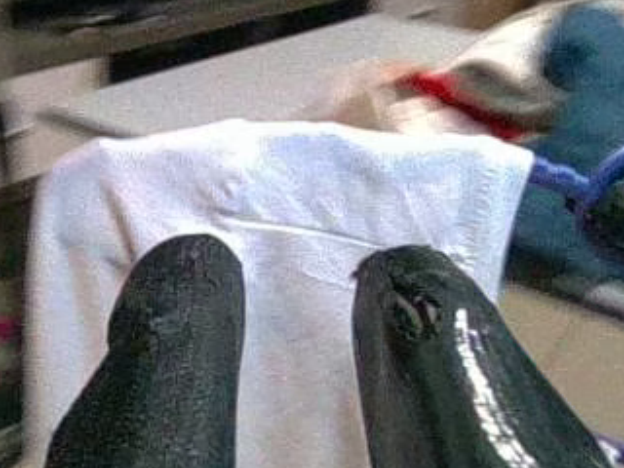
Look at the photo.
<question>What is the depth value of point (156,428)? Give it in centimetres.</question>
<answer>about 6.4 cm</answer>
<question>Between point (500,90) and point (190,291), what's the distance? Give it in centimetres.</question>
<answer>about 67.8 cm</answer>
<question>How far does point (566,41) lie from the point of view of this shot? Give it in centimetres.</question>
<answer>about 72.9 cm</answer>
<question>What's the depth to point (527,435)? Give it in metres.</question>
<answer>about 0.066 m</answer>
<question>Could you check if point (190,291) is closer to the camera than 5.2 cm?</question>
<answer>no</answer>
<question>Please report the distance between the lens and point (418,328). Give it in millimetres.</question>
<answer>about 77 mm</answer>
